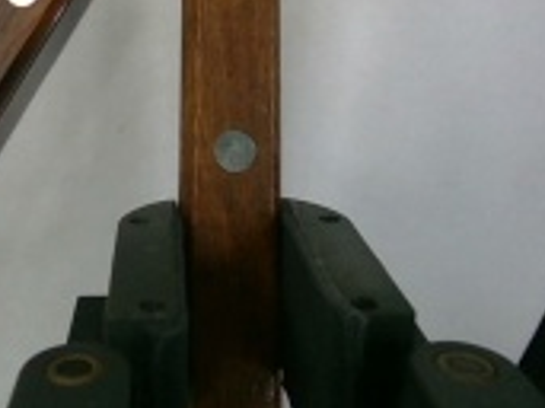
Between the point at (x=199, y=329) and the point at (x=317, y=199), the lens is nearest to the point at (x=199, y=329).
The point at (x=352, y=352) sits 70 mm from the camera.
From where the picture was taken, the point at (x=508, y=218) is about 144 mm away.
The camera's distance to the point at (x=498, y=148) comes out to 144 mm.
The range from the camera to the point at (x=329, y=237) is 86 mm.
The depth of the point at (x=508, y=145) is 144 mm.
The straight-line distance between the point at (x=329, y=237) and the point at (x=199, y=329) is 20 mm.
